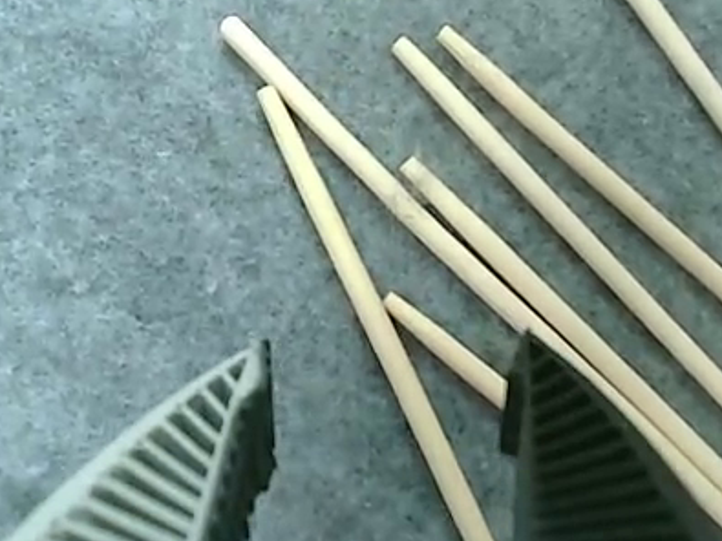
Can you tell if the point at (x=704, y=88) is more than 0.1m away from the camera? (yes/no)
yes
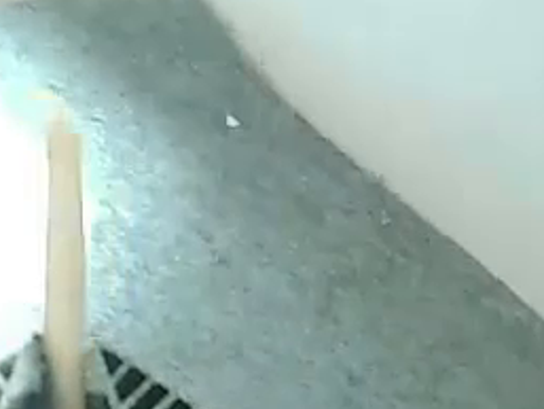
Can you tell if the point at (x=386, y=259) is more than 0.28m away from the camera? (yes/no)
yes
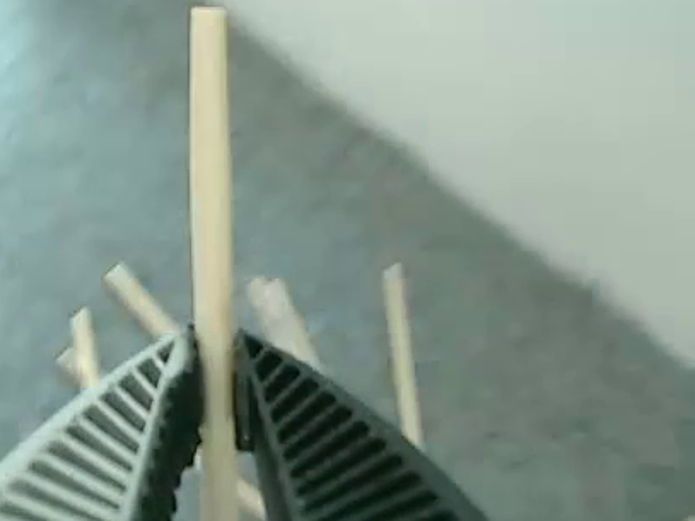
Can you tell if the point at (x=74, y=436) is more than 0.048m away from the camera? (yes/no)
yes
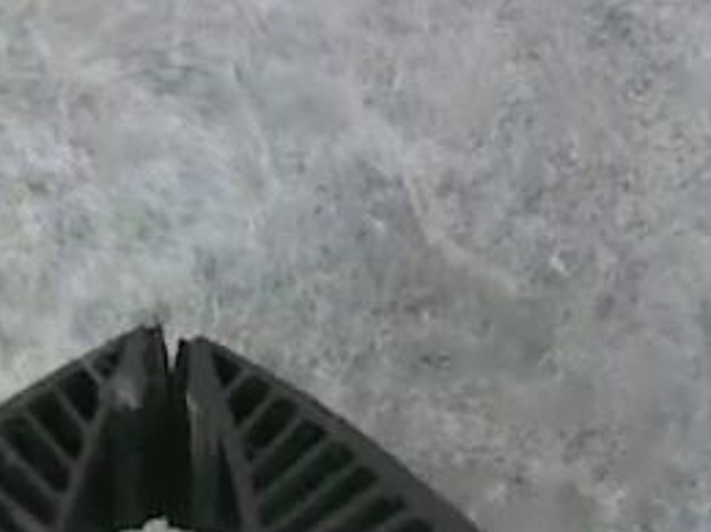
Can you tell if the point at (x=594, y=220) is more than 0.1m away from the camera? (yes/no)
yes
